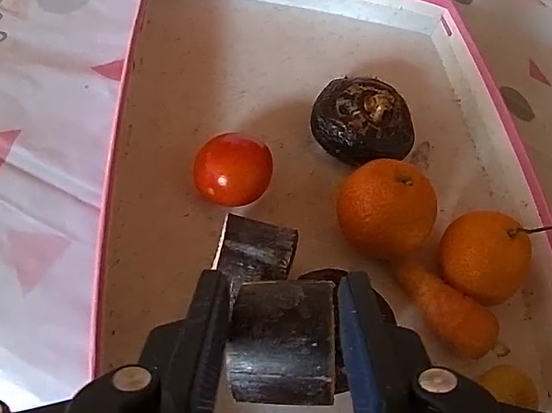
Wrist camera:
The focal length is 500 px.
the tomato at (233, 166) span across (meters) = 0.03
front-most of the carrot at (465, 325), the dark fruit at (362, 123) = carrot
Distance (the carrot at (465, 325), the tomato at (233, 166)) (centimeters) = 11
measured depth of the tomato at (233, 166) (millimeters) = 179
